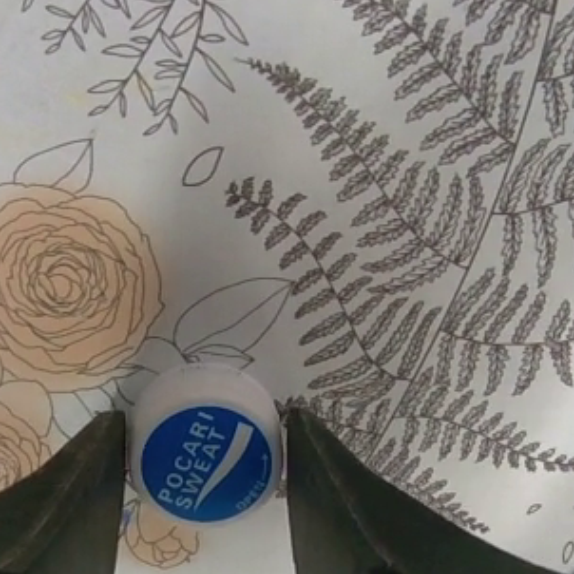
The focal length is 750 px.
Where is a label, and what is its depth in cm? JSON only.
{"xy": [208, 460], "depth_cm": 13.7}
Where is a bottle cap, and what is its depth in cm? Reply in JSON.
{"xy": [204, 419], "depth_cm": 13.4}
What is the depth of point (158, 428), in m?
0.135
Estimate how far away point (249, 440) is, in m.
0.136
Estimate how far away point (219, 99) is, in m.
0.134
